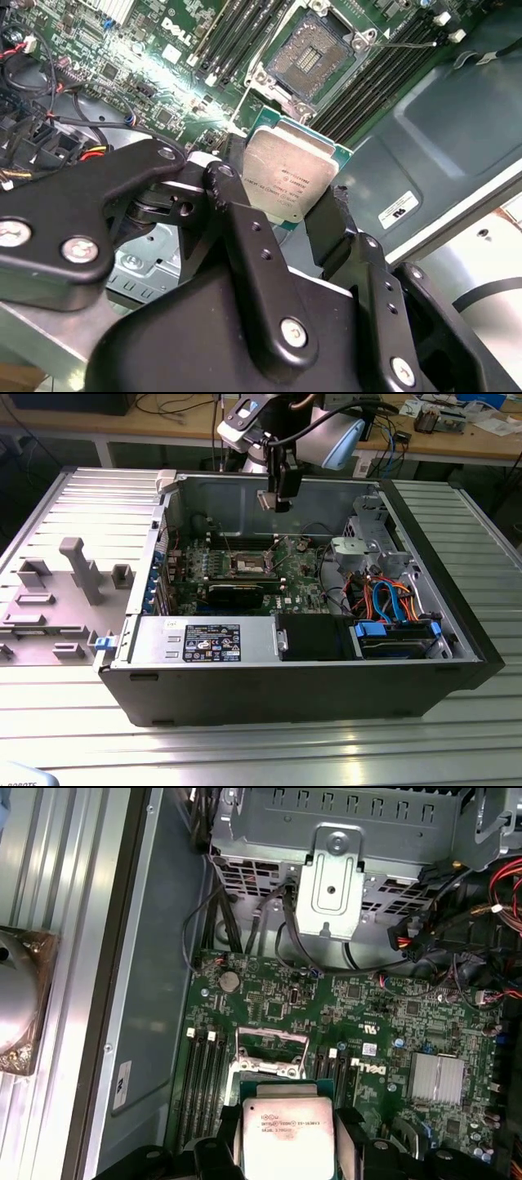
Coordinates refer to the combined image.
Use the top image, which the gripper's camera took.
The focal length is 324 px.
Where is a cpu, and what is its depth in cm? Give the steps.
Position in the image: (290, 175)
Edge pixels: (244, 149), (323, 192)
Apparent size = √((323 - 244)² + (192 - 149)²) = 90 px
True size ≈ 4.3 cm
Depth = focal length · true size / apparent size = 324 · 4.3 / 90 = 15.5 cm
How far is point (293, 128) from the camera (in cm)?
14.3
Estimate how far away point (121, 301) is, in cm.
33.1
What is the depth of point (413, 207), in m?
0.220
